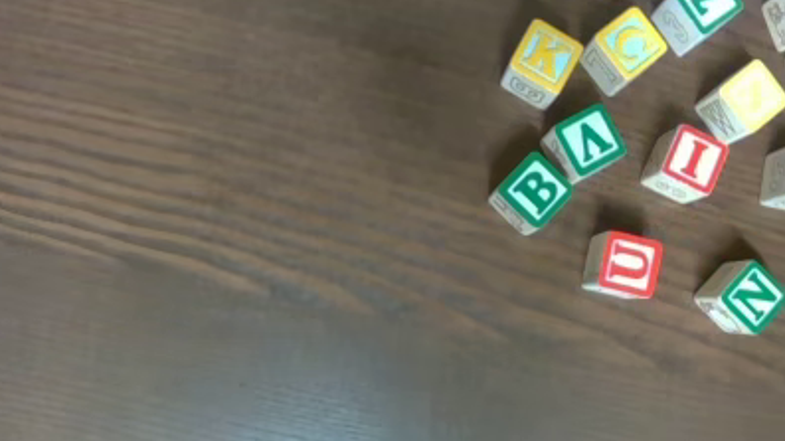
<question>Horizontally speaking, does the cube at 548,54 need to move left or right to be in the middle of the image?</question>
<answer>left</answer>
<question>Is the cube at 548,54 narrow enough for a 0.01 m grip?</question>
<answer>no</answer>
